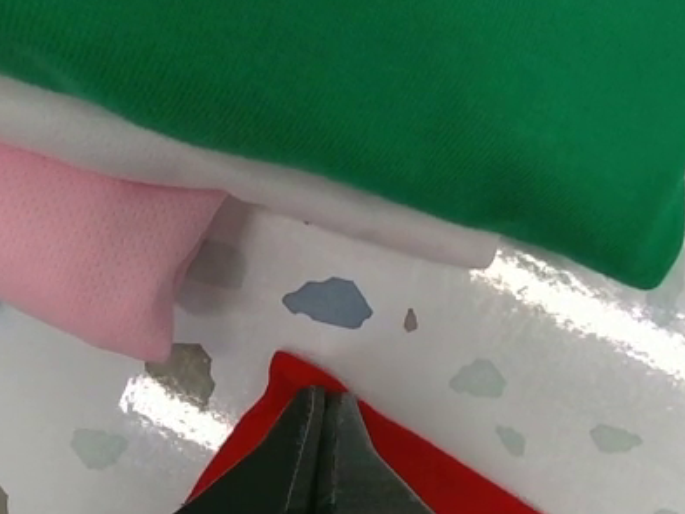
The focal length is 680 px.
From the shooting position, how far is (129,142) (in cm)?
11.2

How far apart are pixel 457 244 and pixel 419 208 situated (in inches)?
1.38

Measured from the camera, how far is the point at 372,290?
15.3 centimetres

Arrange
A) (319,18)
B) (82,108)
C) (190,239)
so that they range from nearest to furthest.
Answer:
1. (319,18)
2. (82,108)
3. (190,239)

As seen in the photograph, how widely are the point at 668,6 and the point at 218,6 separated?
69 millimetres

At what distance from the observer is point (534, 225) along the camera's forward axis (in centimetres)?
10.7

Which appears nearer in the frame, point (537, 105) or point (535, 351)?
point (537, 105)

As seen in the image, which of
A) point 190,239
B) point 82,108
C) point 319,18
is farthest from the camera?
point 190,239

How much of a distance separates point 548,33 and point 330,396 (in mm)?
78

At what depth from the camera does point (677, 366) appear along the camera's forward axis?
147mm

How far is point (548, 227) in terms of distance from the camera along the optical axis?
0.11 m

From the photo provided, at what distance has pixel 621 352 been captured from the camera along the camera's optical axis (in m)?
0.15

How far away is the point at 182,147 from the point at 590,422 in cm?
10.5

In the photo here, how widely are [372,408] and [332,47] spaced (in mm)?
90

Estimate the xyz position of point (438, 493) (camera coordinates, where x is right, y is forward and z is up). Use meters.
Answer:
(0.022, 0.151, -0.054)

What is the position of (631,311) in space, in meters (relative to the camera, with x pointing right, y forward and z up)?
(0.064, 0.148, -0.012)

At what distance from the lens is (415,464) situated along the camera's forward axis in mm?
152

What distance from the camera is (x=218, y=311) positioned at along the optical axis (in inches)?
6.17

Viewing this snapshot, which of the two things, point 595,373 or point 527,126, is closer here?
point 527,126

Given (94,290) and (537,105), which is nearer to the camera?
(537,105)

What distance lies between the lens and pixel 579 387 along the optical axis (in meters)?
0.15

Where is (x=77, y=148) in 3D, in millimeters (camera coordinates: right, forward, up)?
(-43, 113, 17)
